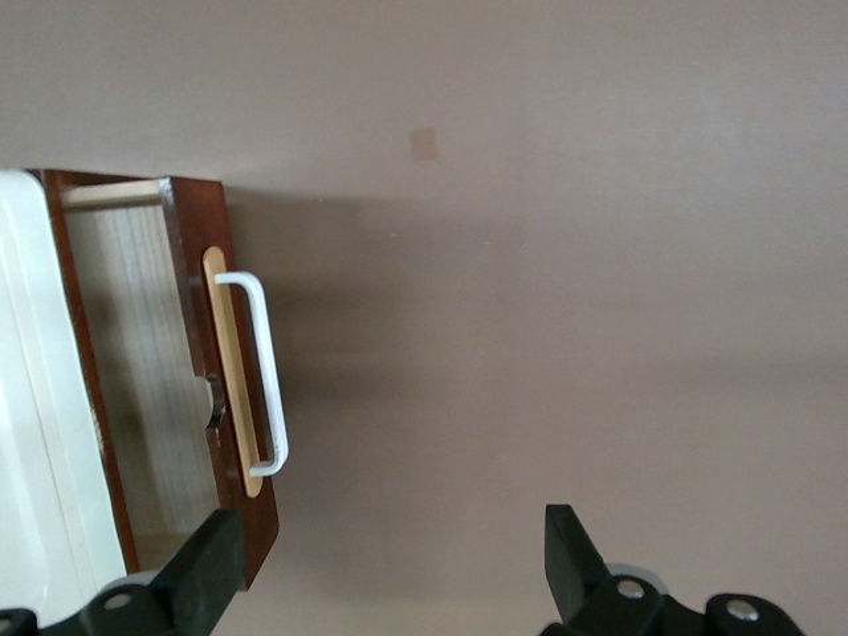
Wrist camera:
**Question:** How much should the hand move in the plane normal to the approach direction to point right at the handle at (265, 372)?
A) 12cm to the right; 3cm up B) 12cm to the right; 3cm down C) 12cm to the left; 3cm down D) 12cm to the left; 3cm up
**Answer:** C

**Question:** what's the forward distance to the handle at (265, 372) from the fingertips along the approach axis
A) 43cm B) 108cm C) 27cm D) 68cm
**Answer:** C

